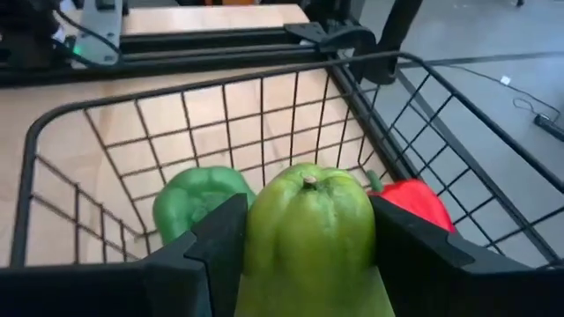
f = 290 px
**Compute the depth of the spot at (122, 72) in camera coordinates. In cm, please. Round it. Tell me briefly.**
Maybe 36 centimetres.

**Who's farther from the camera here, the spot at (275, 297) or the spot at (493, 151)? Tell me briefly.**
Looks like the spot at (493, 151).

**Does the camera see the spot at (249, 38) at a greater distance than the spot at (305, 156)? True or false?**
true

